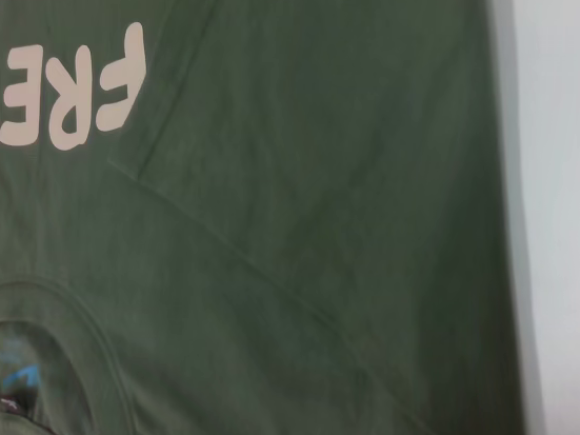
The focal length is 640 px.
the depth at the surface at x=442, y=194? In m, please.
0.210 metres

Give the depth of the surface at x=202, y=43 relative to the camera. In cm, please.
27.3 centimetres

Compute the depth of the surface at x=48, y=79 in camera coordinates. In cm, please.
33.2 centimetres

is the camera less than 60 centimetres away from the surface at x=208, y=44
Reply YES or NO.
YES

